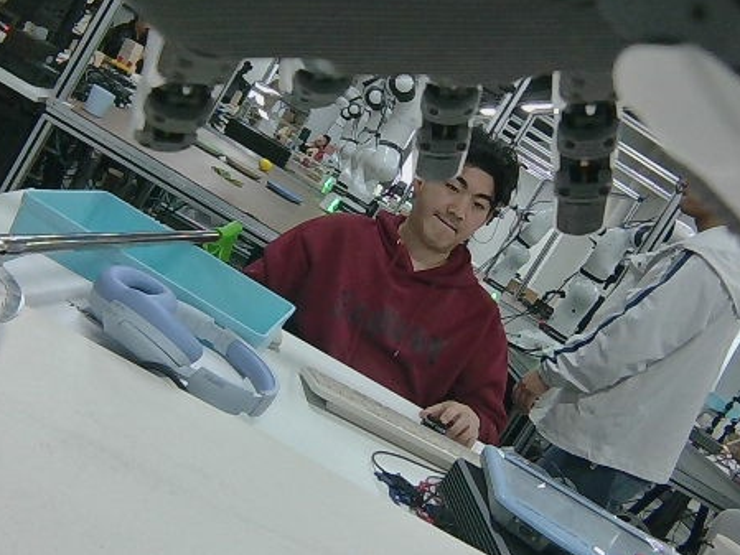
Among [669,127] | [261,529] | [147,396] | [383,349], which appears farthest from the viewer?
[383,349]

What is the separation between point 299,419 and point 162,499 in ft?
1.664

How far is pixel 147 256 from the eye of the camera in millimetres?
1014

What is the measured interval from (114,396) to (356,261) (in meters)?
1.037

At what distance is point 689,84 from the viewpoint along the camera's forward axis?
0.090m

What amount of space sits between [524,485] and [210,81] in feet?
2.832

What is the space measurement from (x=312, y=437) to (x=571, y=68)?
882 millimetres

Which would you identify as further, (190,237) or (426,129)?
(190,237)

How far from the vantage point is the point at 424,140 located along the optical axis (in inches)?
9.93

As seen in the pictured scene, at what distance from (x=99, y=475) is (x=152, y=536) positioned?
0.053 metres

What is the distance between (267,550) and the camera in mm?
498

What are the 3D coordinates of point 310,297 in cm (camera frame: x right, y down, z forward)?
(-12.3, 4.1, 157.8)

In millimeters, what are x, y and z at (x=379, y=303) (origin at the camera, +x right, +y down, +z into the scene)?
(20, 54, 1560)

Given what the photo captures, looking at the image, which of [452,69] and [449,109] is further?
[449,109]

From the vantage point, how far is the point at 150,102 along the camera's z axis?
190mm

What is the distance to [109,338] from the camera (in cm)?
71.3

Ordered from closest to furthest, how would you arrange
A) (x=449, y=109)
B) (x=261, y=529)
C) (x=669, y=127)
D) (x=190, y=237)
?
(x=669, y=127), (x=449, y=109), (x=261, y=529), (x=190, y=237)

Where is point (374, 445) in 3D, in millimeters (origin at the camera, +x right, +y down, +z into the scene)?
(7, 232, 1059)

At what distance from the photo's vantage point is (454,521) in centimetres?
93.4

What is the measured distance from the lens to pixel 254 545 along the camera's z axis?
49.5 centimetres

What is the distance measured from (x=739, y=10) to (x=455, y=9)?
3.4cm

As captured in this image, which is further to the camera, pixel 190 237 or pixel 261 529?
pixel 190 237

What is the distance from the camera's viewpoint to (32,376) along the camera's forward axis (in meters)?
0.519
